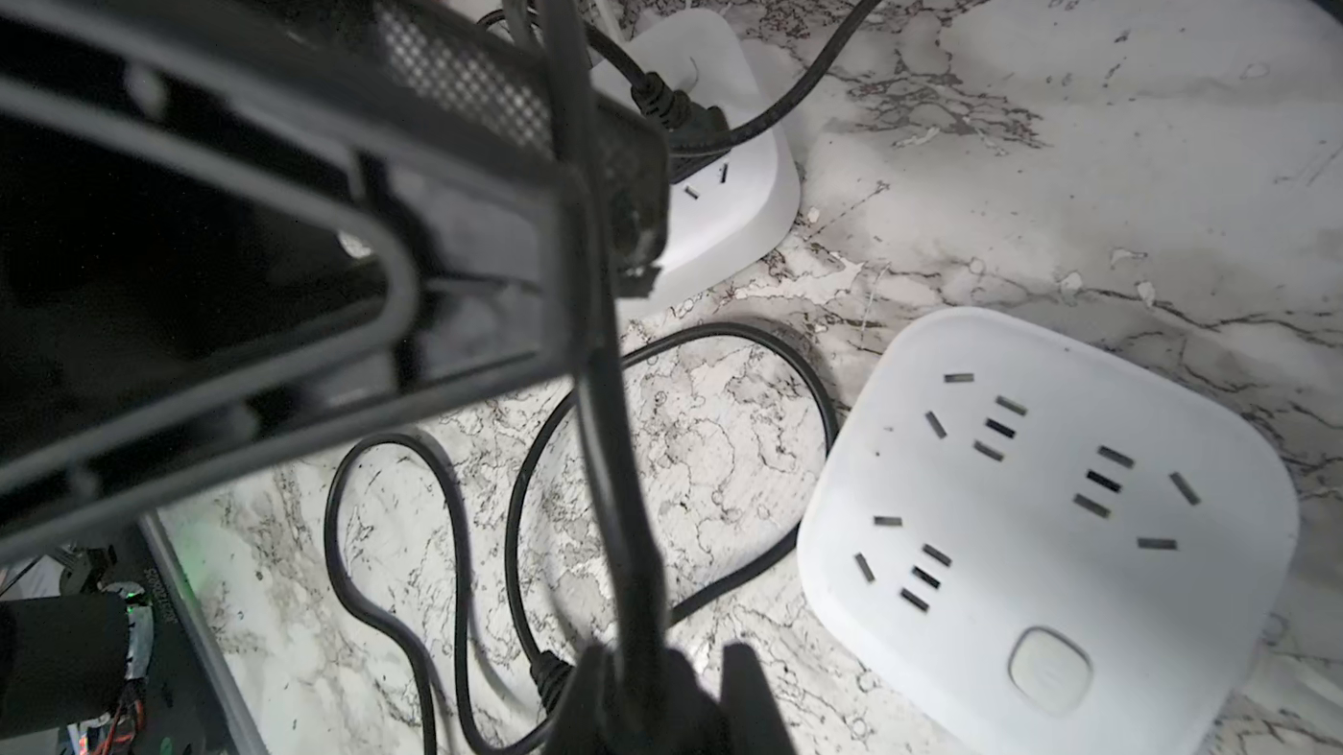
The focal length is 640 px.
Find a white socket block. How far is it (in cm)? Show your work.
Location: (1048, 525)
Edges: (953, 732), (1136, 366)
Span in pixels = sqrt((1136 - 953)^2 + (732 - 366)^2) = 409 px
True span ≈ 9.7 cm
Distance from the camera = focal length * true span / span in pixels = 640 * 9.7 / 409 = 15.2 cm
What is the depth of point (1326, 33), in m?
0.182
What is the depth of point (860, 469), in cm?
18.5
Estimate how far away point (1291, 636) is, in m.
0.159
